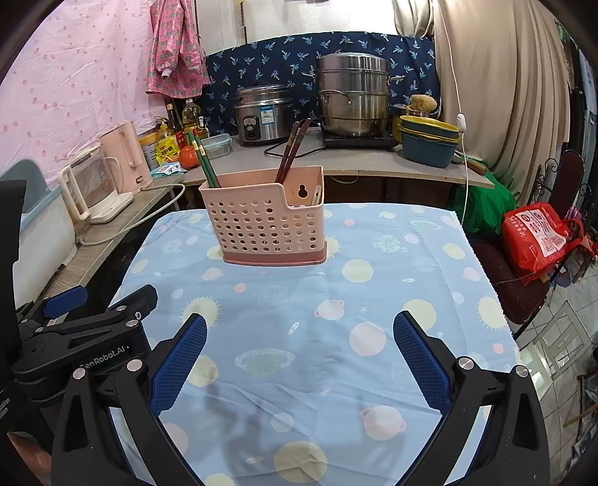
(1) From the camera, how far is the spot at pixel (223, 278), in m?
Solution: 0.376 m
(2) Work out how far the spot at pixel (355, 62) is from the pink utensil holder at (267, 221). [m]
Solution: 0.665 m
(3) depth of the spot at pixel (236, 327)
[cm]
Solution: 30.0 cm
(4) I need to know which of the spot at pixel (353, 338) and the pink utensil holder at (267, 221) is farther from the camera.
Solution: the pink utensil holder at (267, 221)
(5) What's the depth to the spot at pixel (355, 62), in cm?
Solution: 56.3 cm
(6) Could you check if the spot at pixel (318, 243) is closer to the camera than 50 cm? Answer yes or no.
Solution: yes
